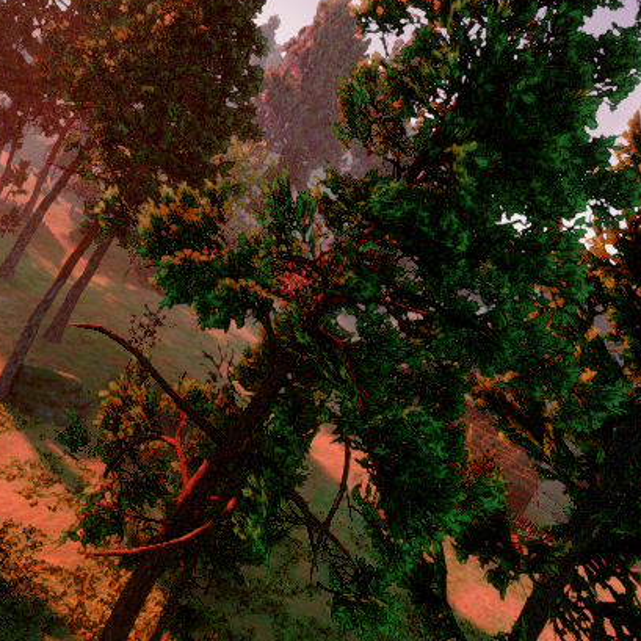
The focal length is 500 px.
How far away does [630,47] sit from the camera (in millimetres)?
7722

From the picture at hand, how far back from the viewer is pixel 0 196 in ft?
209

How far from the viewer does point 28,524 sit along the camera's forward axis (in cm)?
2344

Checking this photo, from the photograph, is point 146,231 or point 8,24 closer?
point 146,231

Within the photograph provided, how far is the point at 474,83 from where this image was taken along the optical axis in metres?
7.20

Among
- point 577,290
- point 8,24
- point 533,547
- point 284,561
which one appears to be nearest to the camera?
point 577,290

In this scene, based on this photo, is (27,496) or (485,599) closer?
(27,496)

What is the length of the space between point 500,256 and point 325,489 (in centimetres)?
3652

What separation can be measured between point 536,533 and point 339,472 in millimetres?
23423

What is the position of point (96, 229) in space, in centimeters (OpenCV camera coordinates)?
(-1363, -572, 3028)

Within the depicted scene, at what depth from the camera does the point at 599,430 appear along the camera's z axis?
16.2 metres

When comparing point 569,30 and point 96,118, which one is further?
point 96,118

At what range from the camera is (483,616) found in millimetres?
35666

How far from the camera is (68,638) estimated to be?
19384 millimetres

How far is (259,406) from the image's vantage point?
31.7ft

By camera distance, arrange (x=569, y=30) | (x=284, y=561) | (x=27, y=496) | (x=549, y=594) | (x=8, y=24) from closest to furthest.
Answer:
(x=569, y=30) < (x=549, y=594) < (x=27, y=496) < (x=284, y=561) < (x=8, y=24)

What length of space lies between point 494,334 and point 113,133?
78.1 ft

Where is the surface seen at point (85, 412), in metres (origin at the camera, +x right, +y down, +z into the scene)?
(-15.13, 5.66, 33.75)

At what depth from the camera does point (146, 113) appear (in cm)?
2631

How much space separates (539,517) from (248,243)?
64706 millimetres

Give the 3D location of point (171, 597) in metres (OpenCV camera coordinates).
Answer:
(-5.22, 9.55, 19.32)

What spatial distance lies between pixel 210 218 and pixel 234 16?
2135 cm

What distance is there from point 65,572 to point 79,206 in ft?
221
